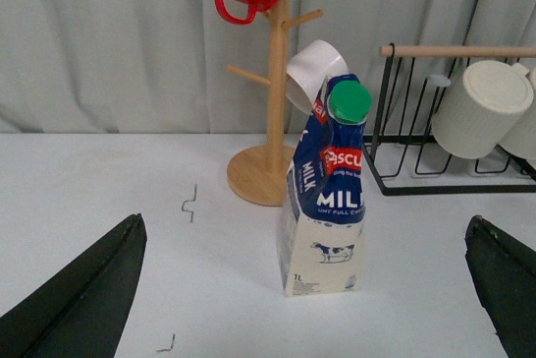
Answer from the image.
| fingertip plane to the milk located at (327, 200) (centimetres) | 16 |
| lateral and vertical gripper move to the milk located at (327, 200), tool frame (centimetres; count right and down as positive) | 4, 12 |
